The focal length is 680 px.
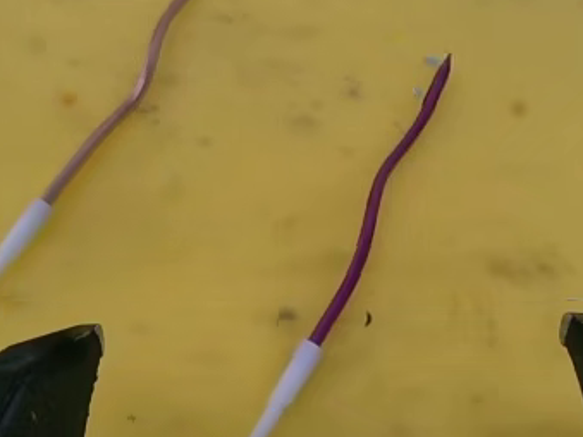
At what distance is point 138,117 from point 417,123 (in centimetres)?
7.2

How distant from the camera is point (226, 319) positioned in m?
0.151

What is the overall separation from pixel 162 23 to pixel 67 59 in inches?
1.08

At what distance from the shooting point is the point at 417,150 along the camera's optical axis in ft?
0.596

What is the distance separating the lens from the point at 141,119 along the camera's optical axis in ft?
0.585

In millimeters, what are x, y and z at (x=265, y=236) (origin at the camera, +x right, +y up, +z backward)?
(-6, -5, -165)

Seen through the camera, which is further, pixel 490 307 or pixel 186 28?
pixel 186 28

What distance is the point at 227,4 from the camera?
20.4 centimetres

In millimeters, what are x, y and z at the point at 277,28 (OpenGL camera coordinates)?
(-4, 54, -200)

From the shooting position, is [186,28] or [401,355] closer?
[401,355]

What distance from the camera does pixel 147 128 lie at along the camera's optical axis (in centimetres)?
17.7

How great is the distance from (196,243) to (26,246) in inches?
1.54

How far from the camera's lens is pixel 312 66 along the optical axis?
194 millimetres

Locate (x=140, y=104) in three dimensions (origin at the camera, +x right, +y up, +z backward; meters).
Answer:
(-0.040, 0.030, -0.181)

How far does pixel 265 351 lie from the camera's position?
148 millimetres

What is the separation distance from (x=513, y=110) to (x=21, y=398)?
15.8 centimetres

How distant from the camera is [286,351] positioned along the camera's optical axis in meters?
0.149

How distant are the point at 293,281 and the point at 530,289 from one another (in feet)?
0.188

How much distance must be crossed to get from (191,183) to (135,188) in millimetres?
14

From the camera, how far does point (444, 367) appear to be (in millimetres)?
150

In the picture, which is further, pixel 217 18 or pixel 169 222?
pixel 217 18
